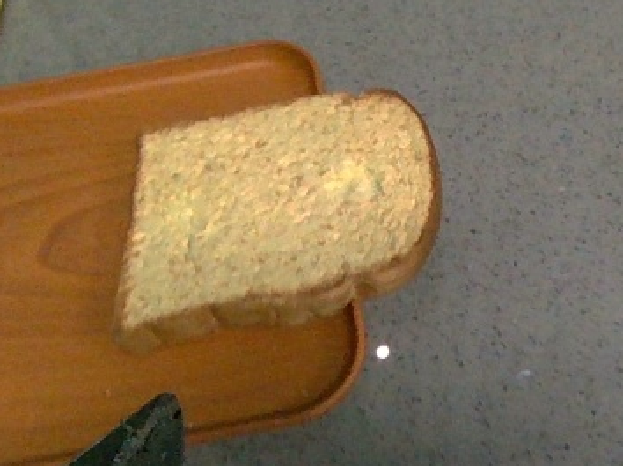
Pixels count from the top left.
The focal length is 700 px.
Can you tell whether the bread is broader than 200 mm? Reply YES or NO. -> NO
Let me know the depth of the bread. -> ~304 mm
